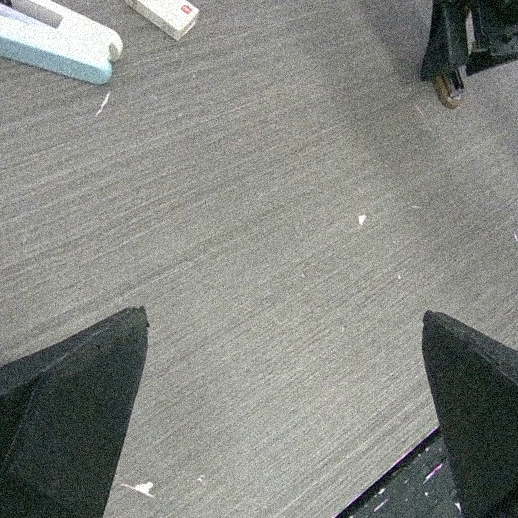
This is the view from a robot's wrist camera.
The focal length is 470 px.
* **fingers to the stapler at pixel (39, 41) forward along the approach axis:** 10.3 inches
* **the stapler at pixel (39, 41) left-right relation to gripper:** left
